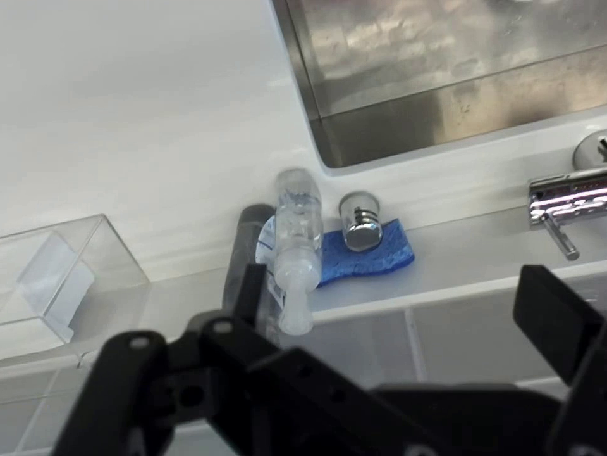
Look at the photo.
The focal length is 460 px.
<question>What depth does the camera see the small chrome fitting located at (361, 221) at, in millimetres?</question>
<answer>about 470 mm</answer>
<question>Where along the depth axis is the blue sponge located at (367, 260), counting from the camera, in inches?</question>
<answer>about 18.9 in</answer>
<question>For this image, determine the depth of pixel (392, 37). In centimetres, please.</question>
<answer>about 41.8 cm</answer>
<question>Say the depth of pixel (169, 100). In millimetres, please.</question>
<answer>about 449 mm</answer>
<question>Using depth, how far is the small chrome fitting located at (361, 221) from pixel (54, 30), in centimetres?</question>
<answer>about 33.2 cm</answer>
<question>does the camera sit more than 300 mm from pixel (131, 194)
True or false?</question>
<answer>true</answer>
